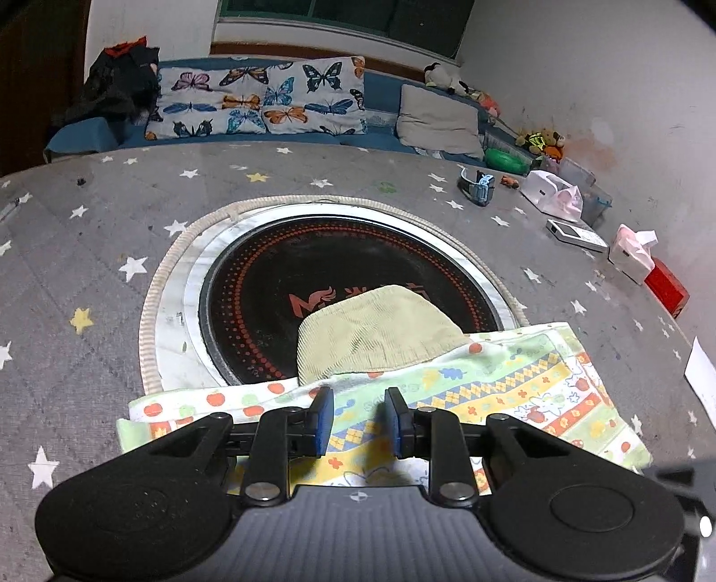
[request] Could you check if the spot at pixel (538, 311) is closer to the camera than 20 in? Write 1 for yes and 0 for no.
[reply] 1
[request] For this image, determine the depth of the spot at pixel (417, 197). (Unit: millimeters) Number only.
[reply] 401
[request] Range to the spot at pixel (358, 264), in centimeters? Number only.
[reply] 27.9
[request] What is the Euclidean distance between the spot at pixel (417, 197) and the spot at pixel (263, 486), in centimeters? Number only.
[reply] 39.9
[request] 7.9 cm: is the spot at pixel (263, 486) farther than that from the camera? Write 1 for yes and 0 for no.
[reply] 0
